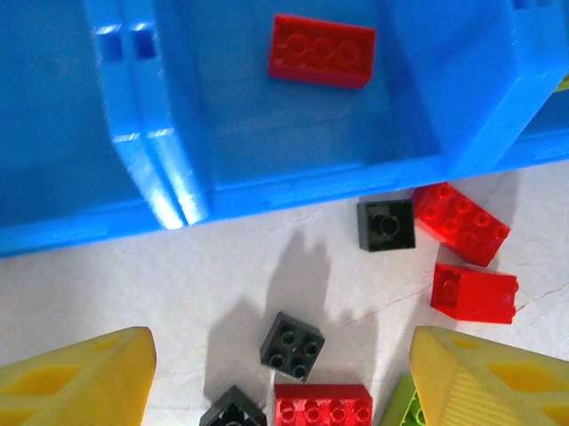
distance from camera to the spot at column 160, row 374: 231 mm
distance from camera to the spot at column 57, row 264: 225 mm
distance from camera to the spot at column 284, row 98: 234 mm
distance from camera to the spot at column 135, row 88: 119 mm
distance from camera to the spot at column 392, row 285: 245 mm
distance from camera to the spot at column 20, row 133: 218 mm
